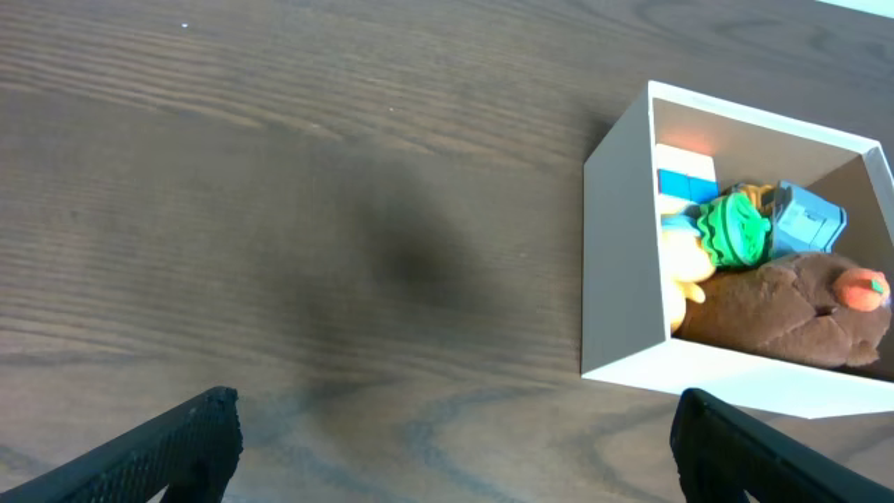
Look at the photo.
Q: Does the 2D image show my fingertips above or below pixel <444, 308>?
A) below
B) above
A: A
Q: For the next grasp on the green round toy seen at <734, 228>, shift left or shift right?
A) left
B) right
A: B
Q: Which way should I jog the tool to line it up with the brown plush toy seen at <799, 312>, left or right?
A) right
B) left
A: A
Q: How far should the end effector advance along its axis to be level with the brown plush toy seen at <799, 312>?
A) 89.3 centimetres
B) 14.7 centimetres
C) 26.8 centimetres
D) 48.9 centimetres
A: B
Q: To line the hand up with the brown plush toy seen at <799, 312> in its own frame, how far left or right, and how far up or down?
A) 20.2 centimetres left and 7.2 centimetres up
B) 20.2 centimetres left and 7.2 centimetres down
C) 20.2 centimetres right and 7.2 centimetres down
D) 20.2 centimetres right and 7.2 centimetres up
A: C
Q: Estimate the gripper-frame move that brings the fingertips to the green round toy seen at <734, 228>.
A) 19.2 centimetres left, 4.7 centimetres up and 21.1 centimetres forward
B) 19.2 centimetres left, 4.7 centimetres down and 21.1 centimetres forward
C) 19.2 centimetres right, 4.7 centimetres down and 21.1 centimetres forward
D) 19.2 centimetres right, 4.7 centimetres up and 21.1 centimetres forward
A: C
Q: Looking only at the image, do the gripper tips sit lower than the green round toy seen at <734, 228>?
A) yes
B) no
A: A
